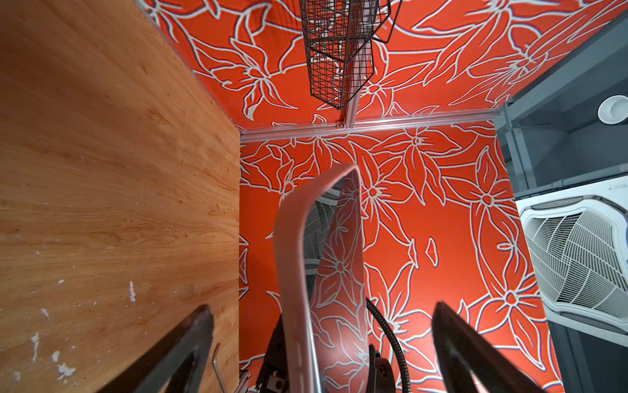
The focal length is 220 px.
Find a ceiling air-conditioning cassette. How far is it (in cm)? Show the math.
Position in the image: (574, 230)
Endpoints: (574, 196), (574, 328)
Apparent size = 328 - 196 = 132 px
Real size ≈ 89.6 cm
Distance from the camera = focal length × real size / apparent size = 220 × 89.6 / 132 = 149.3 cm
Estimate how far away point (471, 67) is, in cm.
59.5
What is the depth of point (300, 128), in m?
0.821
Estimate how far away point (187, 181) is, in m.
0.449
